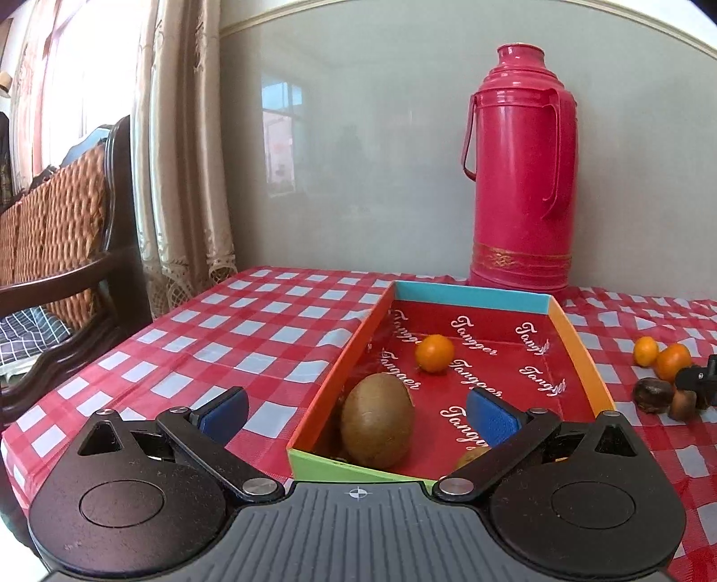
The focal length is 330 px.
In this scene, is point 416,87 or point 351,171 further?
point 351,171

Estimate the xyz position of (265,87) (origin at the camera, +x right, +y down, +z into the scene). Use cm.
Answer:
(-18.1, -43.5, 53.2)

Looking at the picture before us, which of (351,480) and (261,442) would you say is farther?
(261,442)

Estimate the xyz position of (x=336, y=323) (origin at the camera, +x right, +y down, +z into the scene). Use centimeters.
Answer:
(-2.4, 1.6, 38.2)

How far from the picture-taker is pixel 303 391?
26.2cm

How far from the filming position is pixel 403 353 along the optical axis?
31.5 centimetres

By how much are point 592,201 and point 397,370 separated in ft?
1.475

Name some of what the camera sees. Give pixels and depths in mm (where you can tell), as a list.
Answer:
- wooden chair (63, 251)
- brown kiwi (377, 421): 170 mm
- tall red thermos (520, 175): 340 mm
- shallow cardboard box (480, 298): 318 mm

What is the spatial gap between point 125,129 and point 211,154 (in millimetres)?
273

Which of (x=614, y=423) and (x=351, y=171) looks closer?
(x=614, y=423)

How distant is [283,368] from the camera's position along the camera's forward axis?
11.72 inches

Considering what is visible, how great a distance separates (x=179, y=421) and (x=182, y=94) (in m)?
0.661

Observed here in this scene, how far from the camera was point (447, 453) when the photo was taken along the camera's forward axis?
7.75 inches

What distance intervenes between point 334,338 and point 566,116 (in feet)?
1.150

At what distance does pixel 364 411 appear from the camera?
17.4 centimetres

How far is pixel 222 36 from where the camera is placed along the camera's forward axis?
1.659 ft

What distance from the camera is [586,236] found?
1.510ft

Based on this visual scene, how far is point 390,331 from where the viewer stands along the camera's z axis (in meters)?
0.336
